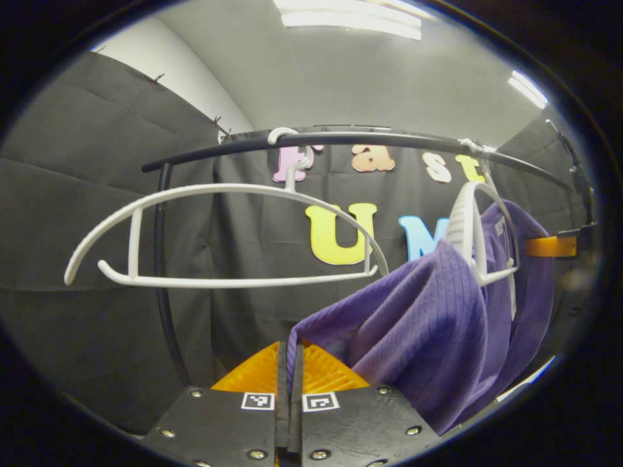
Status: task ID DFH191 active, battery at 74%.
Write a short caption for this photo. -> Gripper holding cloth beside a clothes rack
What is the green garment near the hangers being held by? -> The garment is purple, not green, and the gripper is holding it.
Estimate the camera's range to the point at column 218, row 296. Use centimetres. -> Approximately 80.8 cm.
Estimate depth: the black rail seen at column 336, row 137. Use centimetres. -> About 21.9 cm from the camera.
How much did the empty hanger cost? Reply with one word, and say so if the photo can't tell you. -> Unknown
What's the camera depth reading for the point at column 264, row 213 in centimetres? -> Looks like 96.7 cm.
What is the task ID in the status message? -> DFH191
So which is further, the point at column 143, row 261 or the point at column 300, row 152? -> I'd go with the point at column 300, row 152.
